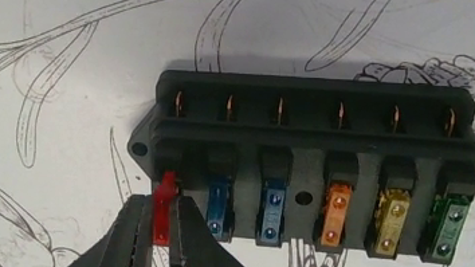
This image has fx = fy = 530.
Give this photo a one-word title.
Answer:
Fuses
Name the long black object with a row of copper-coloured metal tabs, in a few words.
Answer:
A black fuse box
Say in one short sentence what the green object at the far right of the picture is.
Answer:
It is a green blade fuse.
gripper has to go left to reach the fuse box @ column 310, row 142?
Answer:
no
